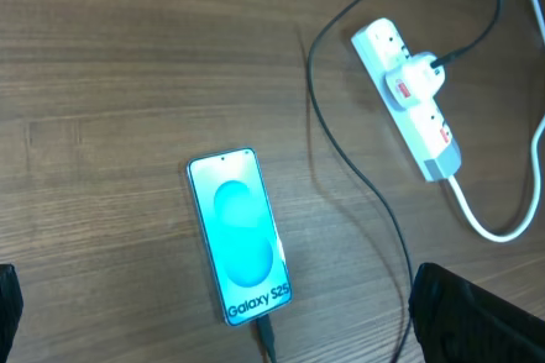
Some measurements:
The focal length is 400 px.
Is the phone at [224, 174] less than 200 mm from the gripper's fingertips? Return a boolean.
false

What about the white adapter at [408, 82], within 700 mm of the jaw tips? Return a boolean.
true

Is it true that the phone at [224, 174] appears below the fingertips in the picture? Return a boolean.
false

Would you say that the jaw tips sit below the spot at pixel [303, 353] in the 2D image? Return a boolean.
false

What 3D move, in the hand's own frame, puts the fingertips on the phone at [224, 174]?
6 mm right; 111 mm down; 241 mm forward

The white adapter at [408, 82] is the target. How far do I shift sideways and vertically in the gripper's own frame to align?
209 mm right; 59 mm down

